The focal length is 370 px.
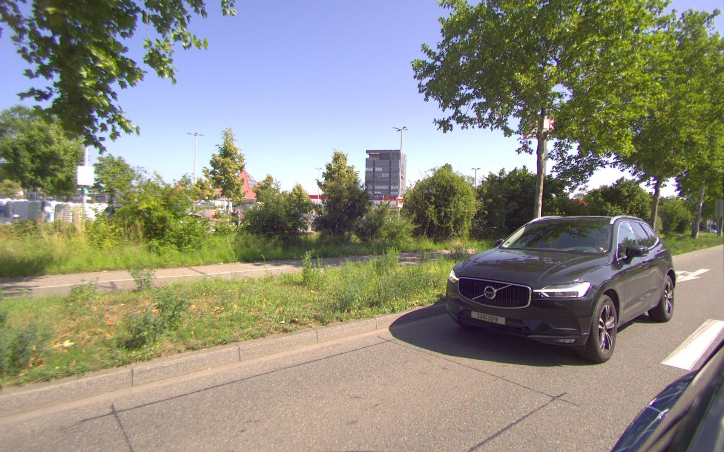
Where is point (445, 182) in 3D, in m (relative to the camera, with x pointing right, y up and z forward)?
(4.70, 2.03, 19.86)

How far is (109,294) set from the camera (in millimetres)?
6275

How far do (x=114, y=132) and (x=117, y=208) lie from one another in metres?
6.62

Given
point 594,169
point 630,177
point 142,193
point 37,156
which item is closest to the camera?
point 142,193

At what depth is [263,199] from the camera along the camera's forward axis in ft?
49.2

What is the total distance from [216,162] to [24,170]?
621 inches

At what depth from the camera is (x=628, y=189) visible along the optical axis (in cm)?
4132

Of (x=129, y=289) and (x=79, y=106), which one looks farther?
(x=129, y=289)

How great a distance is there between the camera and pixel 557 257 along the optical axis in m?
4.52

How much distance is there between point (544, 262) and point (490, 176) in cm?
2494

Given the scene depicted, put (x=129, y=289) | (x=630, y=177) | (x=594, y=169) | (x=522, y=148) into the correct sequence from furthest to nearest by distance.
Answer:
(x=630, y=177) → (x=594, y=169) → (x=522, y=148) → (x=129, y=289)

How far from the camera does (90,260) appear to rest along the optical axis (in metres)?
10.0

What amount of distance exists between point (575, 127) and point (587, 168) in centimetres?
1059

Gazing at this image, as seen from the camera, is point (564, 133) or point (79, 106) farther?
point (564, 133)

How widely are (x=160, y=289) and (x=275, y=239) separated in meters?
7.86

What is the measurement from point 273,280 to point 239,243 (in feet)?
21.9

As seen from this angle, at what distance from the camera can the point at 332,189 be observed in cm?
1733

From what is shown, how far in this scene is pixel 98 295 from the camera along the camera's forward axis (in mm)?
6266

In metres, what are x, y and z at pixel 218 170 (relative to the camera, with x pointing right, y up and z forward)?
(-7.84, 2.78, 21.11)

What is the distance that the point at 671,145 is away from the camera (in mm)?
18624

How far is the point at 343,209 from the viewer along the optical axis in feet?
57.4

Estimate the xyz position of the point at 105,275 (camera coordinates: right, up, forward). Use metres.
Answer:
(-6.09, -1.25, 9.07)
